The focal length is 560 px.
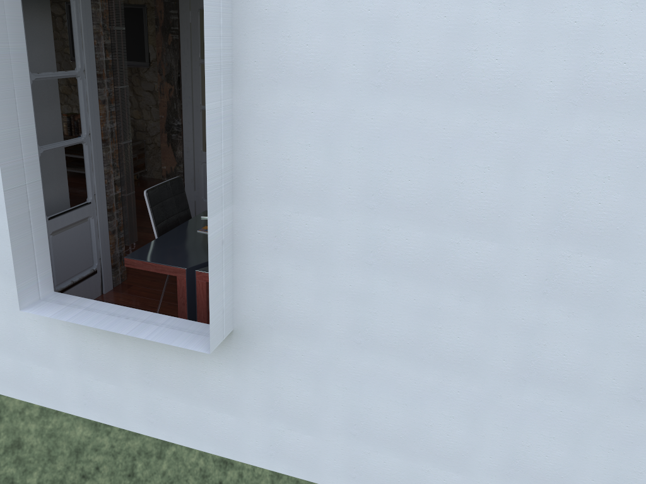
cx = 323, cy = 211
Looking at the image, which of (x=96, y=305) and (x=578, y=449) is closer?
(x=578, y=449)

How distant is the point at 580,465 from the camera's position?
83.3 inches

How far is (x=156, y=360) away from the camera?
2609 millimetres

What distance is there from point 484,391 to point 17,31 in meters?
2.35

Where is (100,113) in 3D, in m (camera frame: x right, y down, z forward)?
(-1.53, -0.67, 3.84)

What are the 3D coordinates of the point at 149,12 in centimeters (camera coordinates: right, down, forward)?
(-205, -235, 660)

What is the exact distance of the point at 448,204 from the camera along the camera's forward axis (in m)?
1.98

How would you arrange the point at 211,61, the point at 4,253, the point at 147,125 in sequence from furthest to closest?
the point at 147,125
the point at 4,253
the point at 211,61

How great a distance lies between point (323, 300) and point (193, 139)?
3.66m

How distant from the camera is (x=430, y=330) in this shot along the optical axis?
214cm

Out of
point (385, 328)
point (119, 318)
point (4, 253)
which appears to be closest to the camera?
point (385, 328)

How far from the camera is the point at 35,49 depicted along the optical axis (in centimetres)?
368

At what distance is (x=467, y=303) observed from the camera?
2.07 m

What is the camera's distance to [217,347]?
2.48 meters

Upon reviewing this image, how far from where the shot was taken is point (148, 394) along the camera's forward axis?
2687 millimetres

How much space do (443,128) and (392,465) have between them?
1.44m

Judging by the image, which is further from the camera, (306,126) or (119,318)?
(119,318)

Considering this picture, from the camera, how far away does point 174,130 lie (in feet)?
18.2

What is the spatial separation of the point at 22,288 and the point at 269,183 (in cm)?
126

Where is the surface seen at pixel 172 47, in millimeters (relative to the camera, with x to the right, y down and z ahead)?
(-1427, -1550, 5299)

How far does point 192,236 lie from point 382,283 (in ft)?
5.68

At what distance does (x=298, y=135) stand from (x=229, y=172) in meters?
0.32
